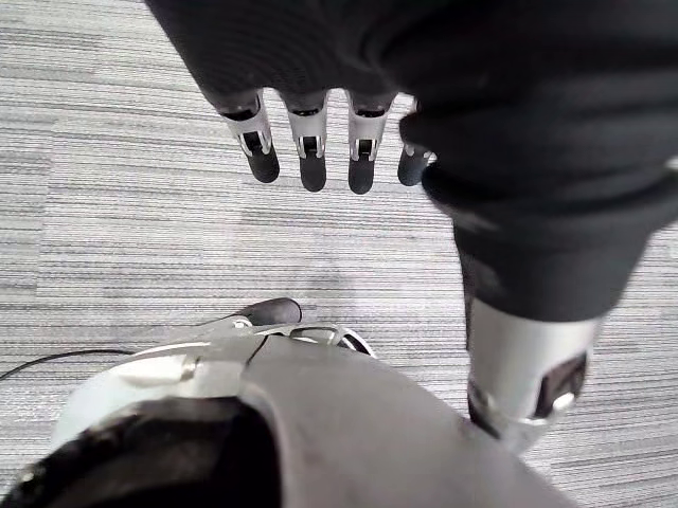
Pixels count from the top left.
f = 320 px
Checking the point at 188,465 against the point at 252,227, the one with less depth is the point at 188,465.
A straight line from the point at 658,272 to the point at 252,227 would be 0.853 m long.
Relative to the camera, the point at 183,196 sits at a depth of 0.562 m.
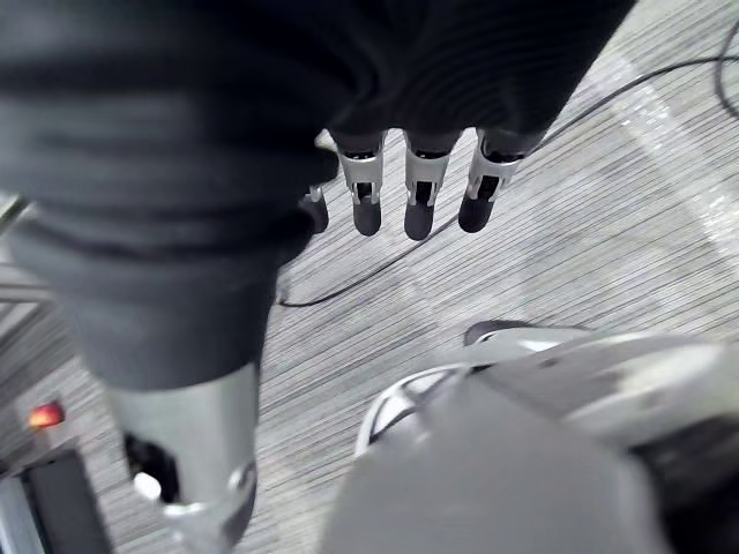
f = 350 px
Checking the point at 388,223 against the point at 613,375, the one with less depth is the point at 613,375.
A straight line from the point at 388,223 to the point at 452,104 would be 0.515 m long.
Relative to the camera, the point at 452,104 sits at a depth of 0.083 m.
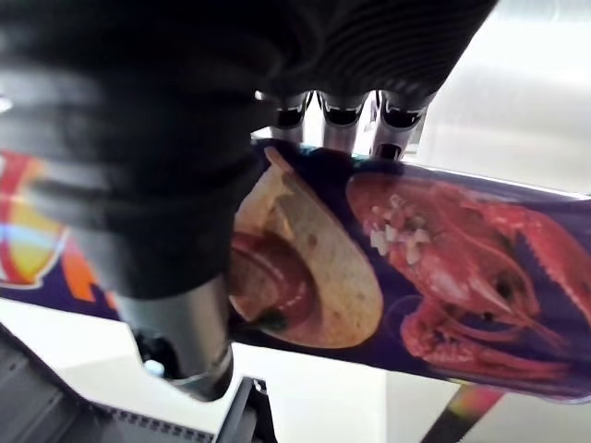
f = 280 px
A straight line from the point at 554,387 to the point at 137,316 would be 0.123 m long.
Relative to the camera, the point at 508,244 sits at a depth of 0.084 m.
